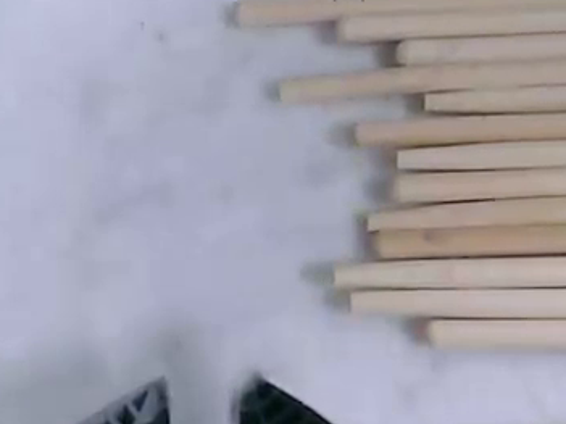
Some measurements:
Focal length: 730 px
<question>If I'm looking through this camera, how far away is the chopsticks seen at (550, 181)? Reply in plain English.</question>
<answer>In this image, the depth of the chopsticks seen at (550, 181) is roughly 0.138m.</answer>
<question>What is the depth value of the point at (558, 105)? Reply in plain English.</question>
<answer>The distance from the camera to the point at (558, 105) is 0.141m.</answer>
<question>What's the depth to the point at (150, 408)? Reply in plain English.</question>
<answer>The z-distance from the camera to the point at (150, 408) is 0.117m.</answer>
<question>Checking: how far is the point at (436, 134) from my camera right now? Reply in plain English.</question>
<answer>Relative to the camera, the point at (436, 134) sits at a depth of 0.137m.</answer>
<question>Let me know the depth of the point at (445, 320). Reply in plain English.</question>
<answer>The camera sees the point at (445, 320) at a depth of 0.134m.</answer>
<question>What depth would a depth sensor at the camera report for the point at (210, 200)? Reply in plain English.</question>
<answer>The picture puts the point at (210, 200) at a depth of 0.137m.</answer>
